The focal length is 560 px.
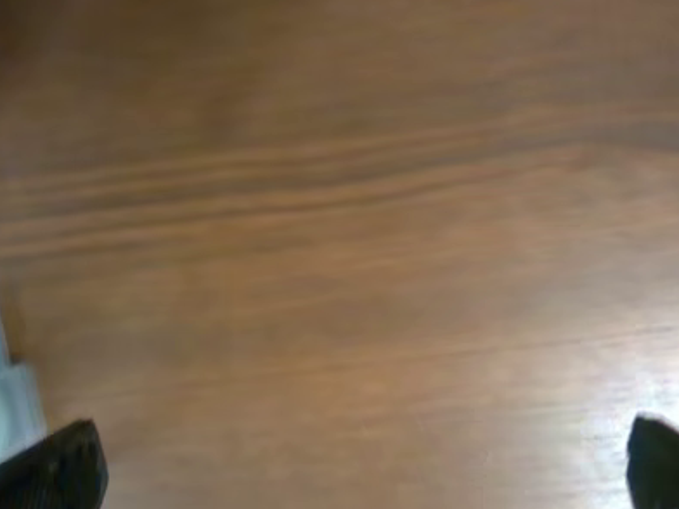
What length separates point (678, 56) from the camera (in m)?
0.215

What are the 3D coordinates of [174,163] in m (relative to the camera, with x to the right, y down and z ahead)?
(-0.072, -0.040, 0.245)

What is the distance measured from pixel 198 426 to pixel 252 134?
137 mm

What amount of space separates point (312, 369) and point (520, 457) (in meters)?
0.100

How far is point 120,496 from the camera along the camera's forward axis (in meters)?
0.274

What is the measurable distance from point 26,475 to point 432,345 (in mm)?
187

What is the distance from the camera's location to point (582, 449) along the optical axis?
0.802 feet

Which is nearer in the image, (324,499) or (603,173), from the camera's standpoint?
(603,173)

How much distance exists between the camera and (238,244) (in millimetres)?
248

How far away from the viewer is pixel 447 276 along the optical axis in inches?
9.41

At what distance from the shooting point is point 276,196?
9.54 inches

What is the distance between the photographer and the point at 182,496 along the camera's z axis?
0.270m

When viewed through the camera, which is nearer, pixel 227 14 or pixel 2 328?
pixel 227 14

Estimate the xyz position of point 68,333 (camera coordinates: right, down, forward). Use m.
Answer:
(-0.126, 0.036, 0.264)

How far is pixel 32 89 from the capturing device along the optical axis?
247 mm

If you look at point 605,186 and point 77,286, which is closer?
point 605,186

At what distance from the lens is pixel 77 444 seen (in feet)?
0.292

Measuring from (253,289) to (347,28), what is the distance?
0.118m

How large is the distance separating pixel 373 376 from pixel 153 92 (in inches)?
6.14

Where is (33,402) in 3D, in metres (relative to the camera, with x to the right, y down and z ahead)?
(-0.145, 0.070, 0.270)

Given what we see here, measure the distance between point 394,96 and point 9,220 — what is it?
18.2 centimetres
